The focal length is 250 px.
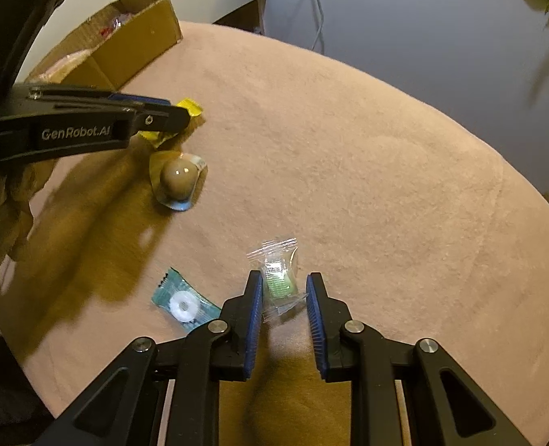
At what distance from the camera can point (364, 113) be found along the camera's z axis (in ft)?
0.527

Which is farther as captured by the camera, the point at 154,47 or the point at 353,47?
the point at 353,47

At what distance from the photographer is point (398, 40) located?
0.390m

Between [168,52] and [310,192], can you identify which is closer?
[310,192]

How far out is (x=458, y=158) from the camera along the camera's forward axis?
146 mm

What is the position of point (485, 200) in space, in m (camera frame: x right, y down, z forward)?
(0.153, -0.015, 0.133)

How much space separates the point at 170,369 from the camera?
6.3cm

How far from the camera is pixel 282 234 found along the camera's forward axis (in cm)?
14.0

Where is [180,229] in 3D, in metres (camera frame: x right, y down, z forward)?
(-0.057, 0.004, 0.145)

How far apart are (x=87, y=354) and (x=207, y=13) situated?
623 mm

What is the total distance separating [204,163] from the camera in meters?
0.156

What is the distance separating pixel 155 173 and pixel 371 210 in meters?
0.143

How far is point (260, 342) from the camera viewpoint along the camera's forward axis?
0.124 meters

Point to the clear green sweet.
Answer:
(278, 280)

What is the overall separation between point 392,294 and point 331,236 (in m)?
0.049

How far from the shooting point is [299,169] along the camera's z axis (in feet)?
0.495

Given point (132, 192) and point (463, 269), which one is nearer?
point (463, 269)

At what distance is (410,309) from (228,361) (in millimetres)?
107
